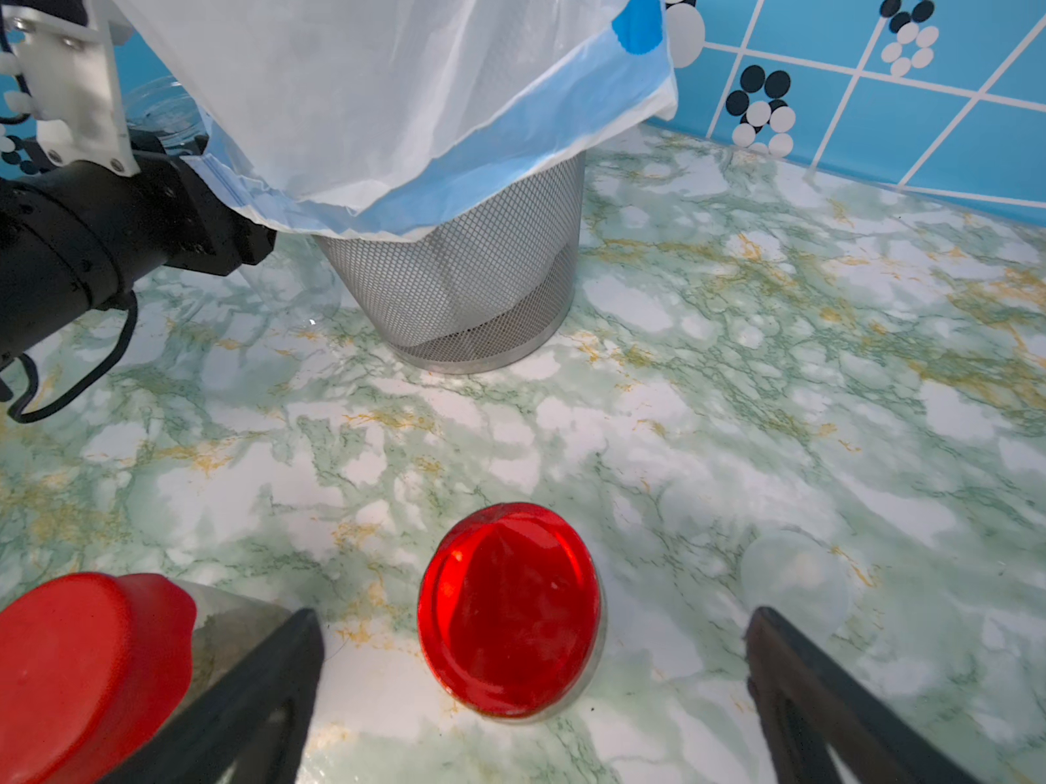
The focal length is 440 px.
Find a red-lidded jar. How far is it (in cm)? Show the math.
Position in the image: (513, 613)
Edges: (418, 611), (604, 611)
Size in pixels = 604 − 418 = 186 px
Actual size ≈ 6.2 cm
Depth = focal length × actual size ÷ size in pixels = 440 × 6.2 ÷ 186 = 14.7 cm
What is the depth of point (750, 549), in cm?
27.7
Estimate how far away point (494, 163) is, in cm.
17.5
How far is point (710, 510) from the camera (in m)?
0.292
